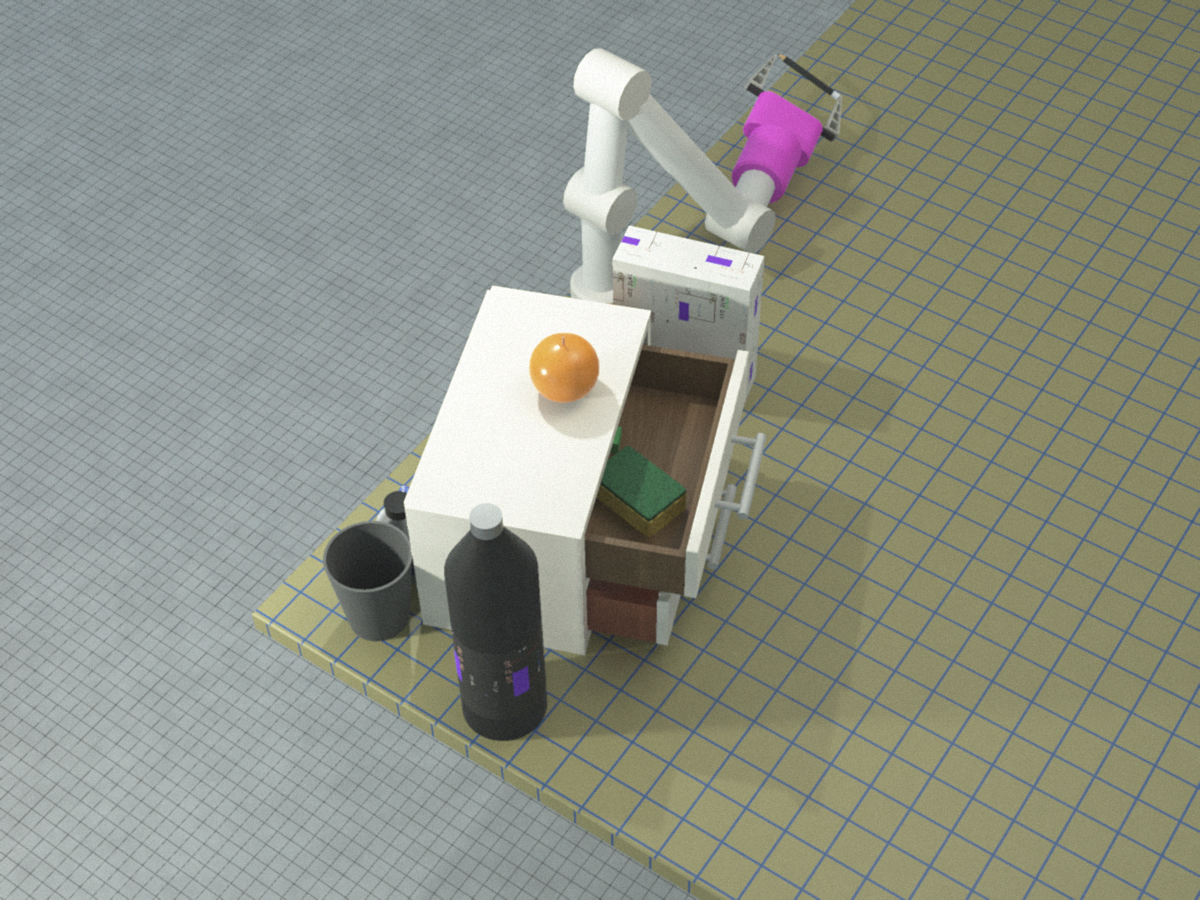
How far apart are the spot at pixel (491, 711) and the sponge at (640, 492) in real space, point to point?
0.9 ft
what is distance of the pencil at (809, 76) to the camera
7.7 ft
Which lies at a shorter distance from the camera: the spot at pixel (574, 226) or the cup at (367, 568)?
the cup at (367, 568)
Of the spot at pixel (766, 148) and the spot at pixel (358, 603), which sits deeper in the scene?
the spot at pixel (766, 148)
